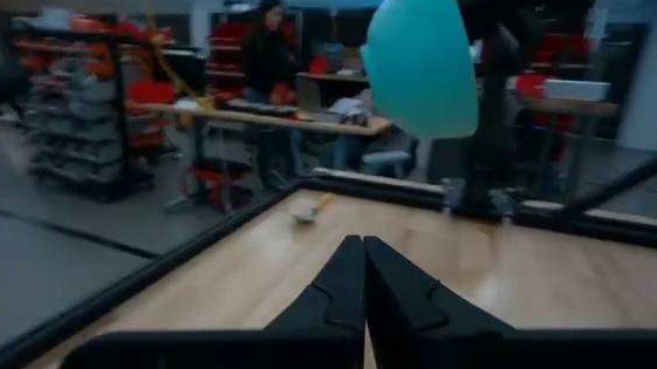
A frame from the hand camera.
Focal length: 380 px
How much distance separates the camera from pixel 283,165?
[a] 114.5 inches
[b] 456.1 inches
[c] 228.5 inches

[a]

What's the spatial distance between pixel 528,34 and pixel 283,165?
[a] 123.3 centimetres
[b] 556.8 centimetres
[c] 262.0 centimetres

[c]

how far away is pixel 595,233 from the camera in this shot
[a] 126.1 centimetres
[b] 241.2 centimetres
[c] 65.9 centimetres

[c]

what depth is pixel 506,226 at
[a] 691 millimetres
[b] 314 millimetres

[a]

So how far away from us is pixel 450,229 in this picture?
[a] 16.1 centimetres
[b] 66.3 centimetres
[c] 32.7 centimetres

[b]

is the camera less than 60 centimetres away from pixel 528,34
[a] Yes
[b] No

[a]

